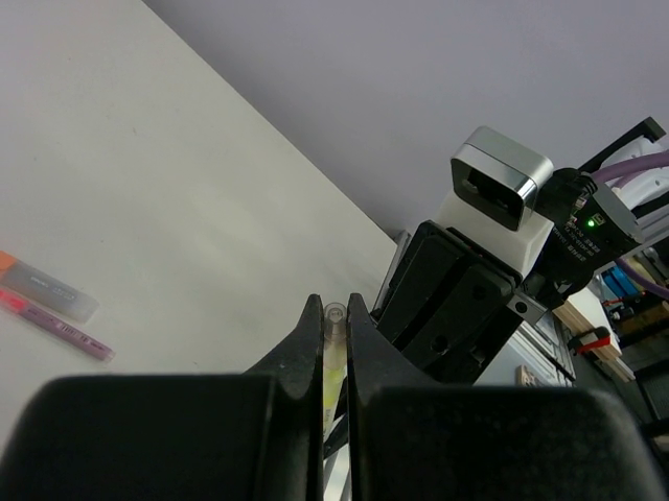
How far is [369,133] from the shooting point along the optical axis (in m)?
0.805

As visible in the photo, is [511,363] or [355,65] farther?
[511,363]

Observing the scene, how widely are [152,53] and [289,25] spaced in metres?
0.249

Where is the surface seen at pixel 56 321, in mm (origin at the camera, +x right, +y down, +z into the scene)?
(-236, 58, 338)

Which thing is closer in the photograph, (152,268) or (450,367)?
(450,367)

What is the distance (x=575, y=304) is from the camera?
3.649ft

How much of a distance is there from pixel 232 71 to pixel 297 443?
889 mm

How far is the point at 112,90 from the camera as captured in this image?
1.829 ft

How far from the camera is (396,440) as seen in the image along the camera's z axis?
0.032m

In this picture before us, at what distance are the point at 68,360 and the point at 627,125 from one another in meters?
0.836

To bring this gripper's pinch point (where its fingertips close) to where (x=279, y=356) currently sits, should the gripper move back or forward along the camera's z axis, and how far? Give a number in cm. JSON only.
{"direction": "back", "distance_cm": 5.9}

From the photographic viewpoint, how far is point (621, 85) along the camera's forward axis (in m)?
0.649

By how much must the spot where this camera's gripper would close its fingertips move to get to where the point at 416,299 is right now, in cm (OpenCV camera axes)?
(4.2, 0.6, 6.8)

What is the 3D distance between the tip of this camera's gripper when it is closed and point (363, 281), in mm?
536

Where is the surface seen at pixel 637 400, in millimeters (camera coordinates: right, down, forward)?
(2686, 1342, 3668)

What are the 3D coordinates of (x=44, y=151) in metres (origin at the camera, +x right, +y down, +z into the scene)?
(-0.317, -0.108, 0.433)

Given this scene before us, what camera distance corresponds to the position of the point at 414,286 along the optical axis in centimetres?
21.8

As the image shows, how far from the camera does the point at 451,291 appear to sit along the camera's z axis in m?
0.213

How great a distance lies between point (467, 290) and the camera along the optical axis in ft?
0.666

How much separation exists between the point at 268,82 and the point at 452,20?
0.362 m

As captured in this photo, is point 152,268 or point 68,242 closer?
point 68,242

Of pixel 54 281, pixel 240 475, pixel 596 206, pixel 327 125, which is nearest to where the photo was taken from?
pixel 240 475

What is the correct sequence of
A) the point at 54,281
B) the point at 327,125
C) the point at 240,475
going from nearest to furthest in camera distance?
1. the point at 240,475
2. the point at 54,281
3. the point at 327,125

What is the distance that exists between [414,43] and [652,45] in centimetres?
36.0

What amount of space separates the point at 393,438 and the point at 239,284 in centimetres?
49.0

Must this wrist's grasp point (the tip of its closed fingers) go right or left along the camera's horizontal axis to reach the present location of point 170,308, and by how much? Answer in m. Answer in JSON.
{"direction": "left", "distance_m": 0.175}

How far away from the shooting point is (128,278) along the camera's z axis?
0.413 metres
